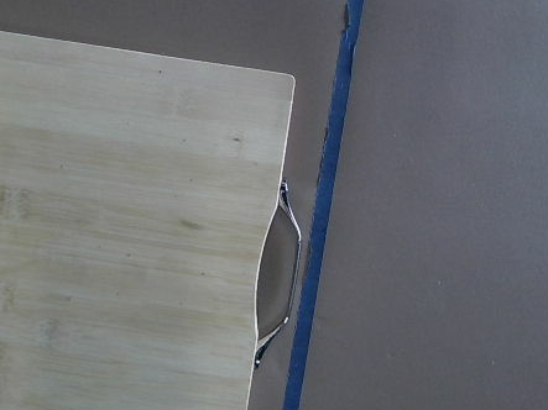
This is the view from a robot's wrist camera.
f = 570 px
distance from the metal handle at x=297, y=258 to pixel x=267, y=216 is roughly 4 cm
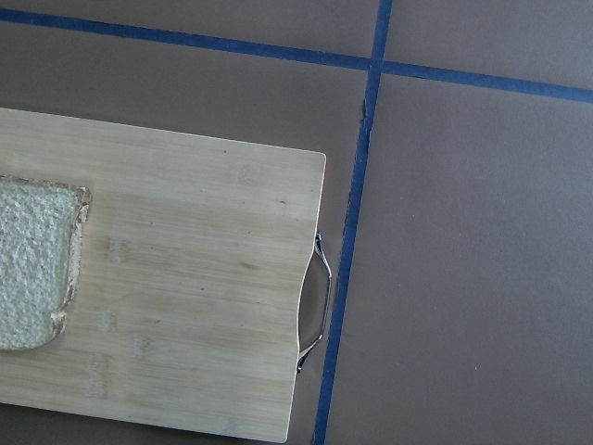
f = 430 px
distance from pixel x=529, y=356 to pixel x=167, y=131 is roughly 36 cm
